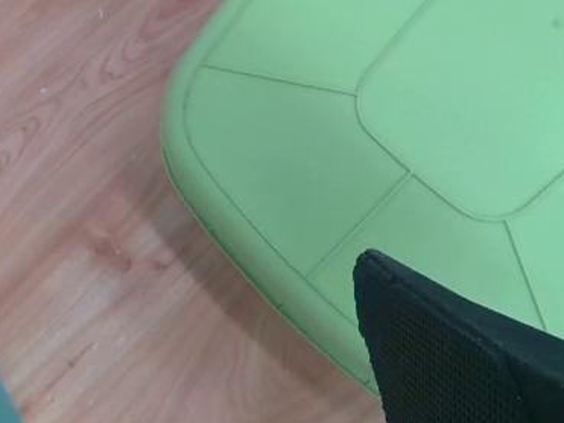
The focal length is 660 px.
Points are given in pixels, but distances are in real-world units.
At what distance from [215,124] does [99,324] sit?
14.4 centimetres

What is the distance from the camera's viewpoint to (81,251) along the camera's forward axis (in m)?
0.385

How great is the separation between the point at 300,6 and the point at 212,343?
18.9 centimetres

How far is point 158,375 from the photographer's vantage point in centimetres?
37.1

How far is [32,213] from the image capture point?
38.9cm

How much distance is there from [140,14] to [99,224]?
0.464ft

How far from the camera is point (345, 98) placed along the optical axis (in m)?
0.322

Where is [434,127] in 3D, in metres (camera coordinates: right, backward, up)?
(0.068, -0.319, 0.039)

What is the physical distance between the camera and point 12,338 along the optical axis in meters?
0.373

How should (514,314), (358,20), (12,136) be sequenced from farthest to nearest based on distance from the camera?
(12,136) → (358,20) → (514,314)

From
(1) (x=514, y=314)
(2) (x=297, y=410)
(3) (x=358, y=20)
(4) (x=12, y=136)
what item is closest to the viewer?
(1) (x=514, y=314)

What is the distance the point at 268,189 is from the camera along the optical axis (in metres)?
0.312

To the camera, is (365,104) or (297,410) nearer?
(365,104)

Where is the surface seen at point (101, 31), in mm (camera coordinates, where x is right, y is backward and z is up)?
(-119, -414, 119)

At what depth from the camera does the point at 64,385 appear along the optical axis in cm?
36.8

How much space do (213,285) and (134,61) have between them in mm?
152

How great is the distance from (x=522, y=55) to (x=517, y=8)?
0.024 meters

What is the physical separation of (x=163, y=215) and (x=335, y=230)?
0.124 m

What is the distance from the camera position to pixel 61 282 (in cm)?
38.1

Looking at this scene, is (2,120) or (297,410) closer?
(297,410)

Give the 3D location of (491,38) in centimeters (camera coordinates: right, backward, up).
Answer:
(9.7, -32.8, 8.2)

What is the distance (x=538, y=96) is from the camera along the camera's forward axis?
32.2 centimetres

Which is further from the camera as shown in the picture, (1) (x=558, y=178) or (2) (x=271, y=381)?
(2) (x=271, y=381)
